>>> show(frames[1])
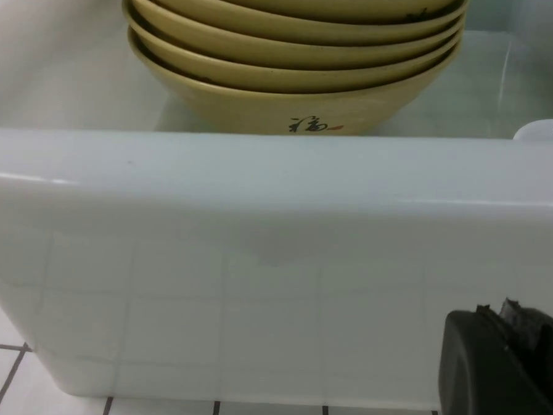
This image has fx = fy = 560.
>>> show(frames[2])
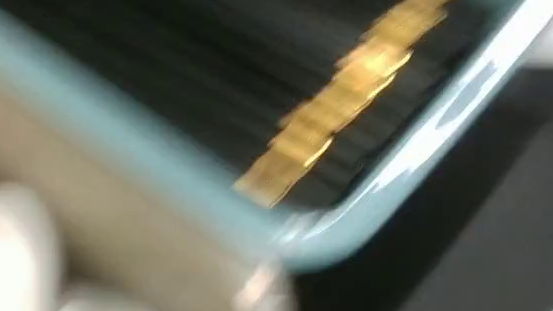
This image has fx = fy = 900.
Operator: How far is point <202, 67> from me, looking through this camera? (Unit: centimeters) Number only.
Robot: 42
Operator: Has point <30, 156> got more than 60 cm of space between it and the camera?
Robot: no
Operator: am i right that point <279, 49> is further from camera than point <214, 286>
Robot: yes
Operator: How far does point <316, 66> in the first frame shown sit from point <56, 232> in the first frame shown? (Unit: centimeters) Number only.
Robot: 18
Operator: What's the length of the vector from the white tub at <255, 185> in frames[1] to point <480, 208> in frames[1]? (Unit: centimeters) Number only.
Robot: 5
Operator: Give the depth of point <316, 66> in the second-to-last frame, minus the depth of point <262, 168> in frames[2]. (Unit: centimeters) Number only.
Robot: -11
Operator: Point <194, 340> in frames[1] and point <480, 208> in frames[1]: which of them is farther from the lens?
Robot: point <194, 340> in frames[1]
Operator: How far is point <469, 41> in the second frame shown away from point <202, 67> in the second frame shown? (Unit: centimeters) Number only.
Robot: 13
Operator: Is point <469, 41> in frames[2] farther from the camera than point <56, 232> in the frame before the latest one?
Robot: yes
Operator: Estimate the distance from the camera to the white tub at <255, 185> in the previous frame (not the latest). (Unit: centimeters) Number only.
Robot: 13
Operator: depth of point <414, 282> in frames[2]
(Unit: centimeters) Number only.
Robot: 39
